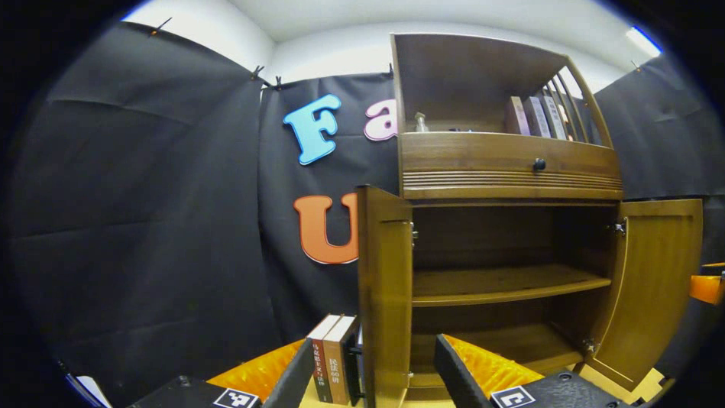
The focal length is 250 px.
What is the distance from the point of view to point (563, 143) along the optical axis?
378 mm

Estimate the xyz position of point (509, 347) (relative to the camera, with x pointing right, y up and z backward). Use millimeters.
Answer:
(450, -485, -525)

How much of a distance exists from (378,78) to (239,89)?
0.587 m

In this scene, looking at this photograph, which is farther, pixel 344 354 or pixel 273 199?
pixel 273 199

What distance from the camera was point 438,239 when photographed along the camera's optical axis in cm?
74.2

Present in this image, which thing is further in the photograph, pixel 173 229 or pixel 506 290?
pixel 173 229

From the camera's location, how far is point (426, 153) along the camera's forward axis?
0.437m

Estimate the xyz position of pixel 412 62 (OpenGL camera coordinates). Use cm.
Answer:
(14.4, 51.6, -64.2)

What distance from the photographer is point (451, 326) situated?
70.4 cm

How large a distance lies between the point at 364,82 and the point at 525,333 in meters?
1.292

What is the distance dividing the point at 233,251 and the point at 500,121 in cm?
108.0

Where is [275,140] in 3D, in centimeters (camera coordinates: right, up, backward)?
(-36.5, 31.2, -95.7)

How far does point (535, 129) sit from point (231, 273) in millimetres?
1106

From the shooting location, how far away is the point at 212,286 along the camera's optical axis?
0.622m

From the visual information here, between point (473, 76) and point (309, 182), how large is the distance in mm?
755

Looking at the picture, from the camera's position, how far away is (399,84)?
486mm

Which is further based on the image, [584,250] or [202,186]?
[202,186]

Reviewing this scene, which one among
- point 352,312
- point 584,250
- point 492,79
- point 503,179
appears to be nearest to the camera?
point 503,179

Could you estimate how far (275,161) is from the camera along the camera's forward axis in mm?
943

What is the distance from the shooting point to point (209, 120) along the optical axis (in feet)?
2.218

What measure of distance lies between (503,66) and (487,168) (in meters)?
0.514

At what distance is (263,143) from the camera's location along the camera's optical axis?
94.2cm

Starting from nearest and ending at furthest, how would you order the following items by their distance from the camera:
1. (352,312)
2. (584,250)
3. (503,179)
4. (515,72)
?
(503,179) → (584,250) → (515,72) → (352,312)
